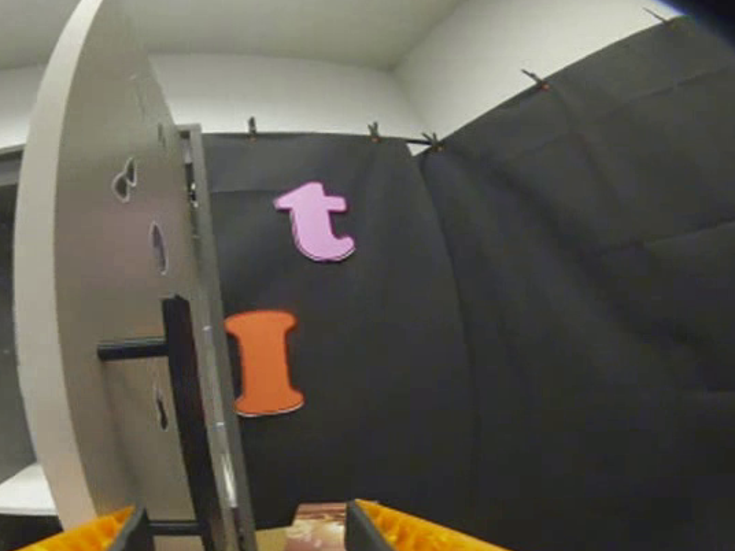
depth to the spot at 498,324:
117 centimetres.
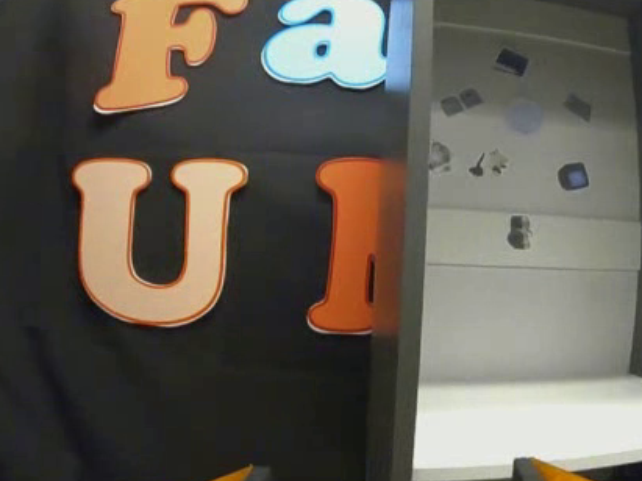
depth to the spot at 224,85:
84 centimetres.
